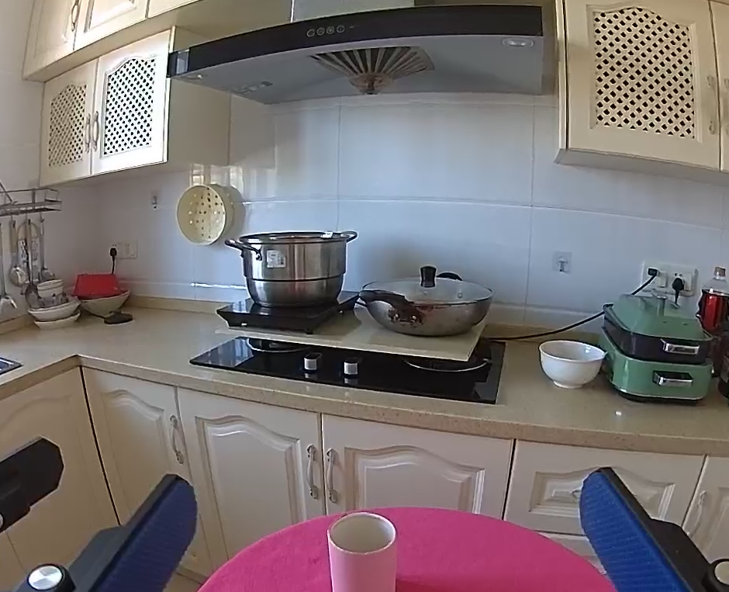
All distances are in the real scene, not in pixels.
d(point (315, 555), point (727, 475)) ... 78.6 cm
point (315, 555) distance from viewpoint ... 58.6 cm
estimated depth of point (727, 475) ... 68.3 cm
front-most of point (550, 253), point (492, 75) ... point (492, 75)
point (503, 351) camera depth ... 120.0 cm
